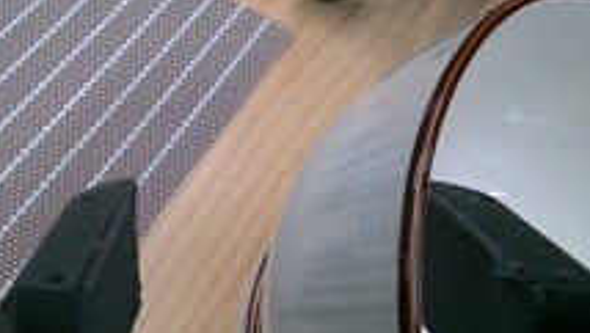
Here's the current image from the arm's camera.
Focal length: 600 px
The photo places the surface at (x=111, y=37) at a depth of 0.23 meters.
The estimated depth of the surface at (x=136, y=31) from the camera is 0.23 meters.
Between the surface at (x=569, y=295) and the surface at (x=117, y=48), the one that lies farther from the camera is the surface at (x=117, y=48).
Relative to the camera, the surface at (x=164, y=229) sits at a depth of 0.20 meters.
